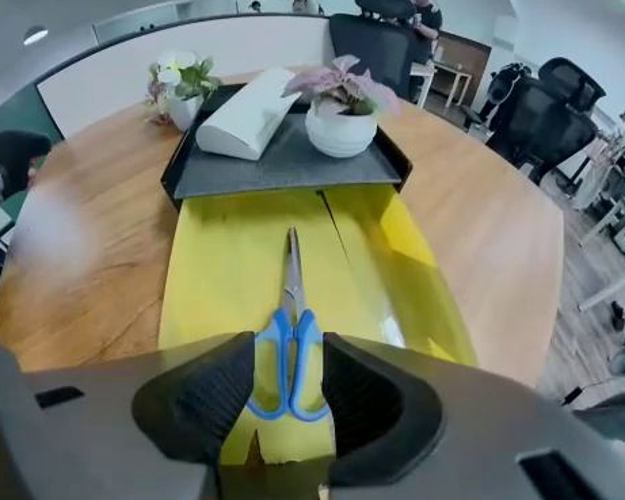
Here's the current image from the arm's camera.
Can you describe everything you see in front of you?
A pair of blue-handled scissors is between my gripper's jaws, above a yellow surface on a wooden table. Behind it is a dark tray holding a white object and a potted plant with pinkish leaves, with another small potted plant nearby. Black office chairs and people are visible in the background.
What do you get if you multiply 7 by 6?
42
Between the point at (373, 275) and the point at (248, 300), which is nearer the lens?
The point at (248, 300)
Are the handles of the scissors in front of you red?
No, the scissors' handles are blue.
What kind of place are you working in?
It looks like an office, with a wooden table in front of me and office chairs in the background.
